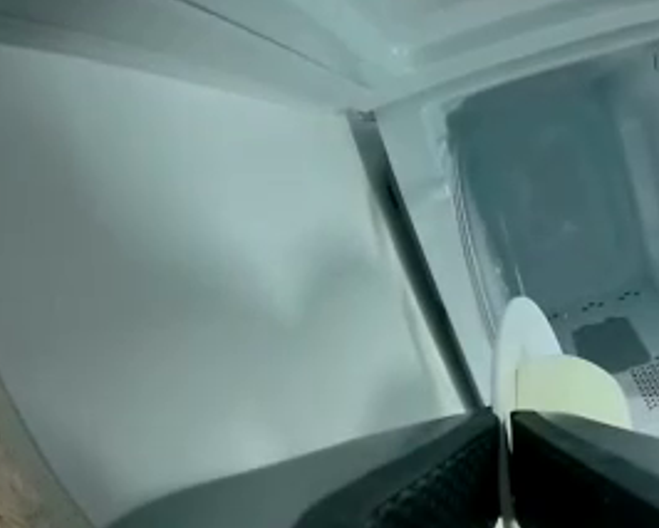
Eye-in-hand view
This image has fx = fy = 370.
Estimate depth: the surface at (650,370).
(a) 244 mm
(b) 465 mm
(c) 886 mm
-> (a) 244 mm
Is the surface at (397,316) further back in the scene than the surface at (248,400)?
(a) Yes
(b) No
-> (a) Yes
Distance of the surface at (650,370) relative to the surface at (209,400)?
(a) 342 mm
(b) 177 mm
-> (a) 342 mm
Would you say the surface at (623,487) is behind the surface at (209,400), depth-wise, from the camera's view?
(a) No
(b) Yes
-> (a) No
